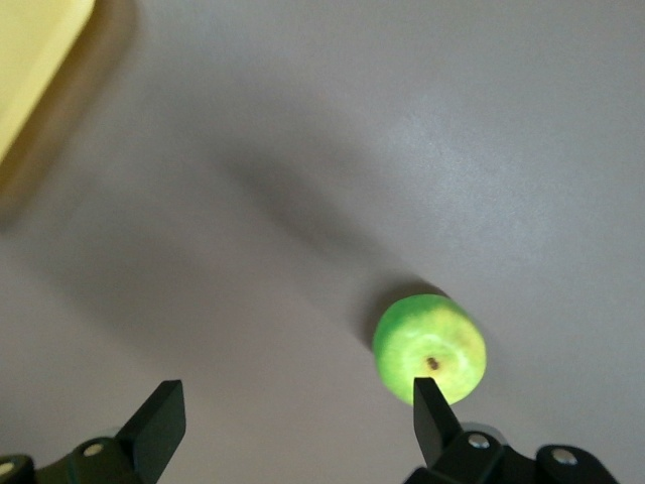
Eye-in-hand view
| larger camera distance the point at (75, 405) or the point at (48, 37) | point at (75, 405) |
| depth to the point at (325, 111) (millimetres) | 297 |
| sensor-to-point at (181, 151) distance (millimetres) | 319 |
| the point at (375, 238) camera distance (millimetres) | 313 |
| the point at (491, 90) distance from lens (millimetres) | 278 |
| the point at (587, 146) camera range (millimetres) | 277 |
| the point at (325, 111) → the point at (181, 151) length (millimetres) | 122 |
